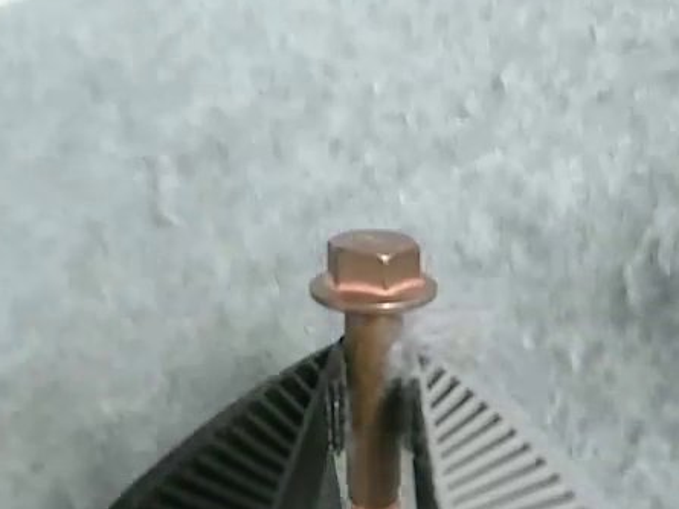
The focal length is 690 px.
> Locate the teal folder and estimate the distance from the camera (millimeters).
No teal folder in this image
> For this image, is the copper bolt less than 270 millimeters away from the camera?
Yes
